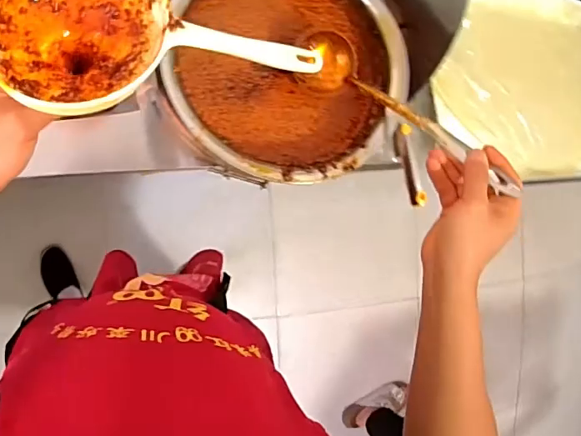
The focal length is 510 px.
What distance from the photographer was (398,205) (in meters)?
1.80

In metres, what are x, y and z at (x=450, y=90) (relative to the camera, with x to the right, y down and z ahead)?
(0.261, -0.196, 0.770)

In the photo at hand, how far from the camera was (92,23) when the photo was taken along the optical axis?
0.955 ft

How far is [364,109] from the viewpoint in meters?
0.60

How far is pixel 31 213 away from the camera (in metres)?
1.30

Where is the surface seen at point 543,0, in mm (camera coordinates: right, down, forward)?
(515, -403, 846)

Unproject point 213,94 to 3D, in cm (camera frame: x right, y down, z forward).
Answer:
(-8.2, -13.5, 54.5)

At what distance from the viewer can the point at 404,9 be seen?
704mm

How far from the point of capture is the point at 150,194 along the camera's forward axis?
4.647ft

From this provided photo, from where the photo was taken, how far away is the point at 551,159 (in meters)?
0.84

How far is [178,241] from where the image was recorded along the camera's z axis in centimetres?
141.7

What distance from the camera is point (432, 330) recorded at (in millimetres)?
449
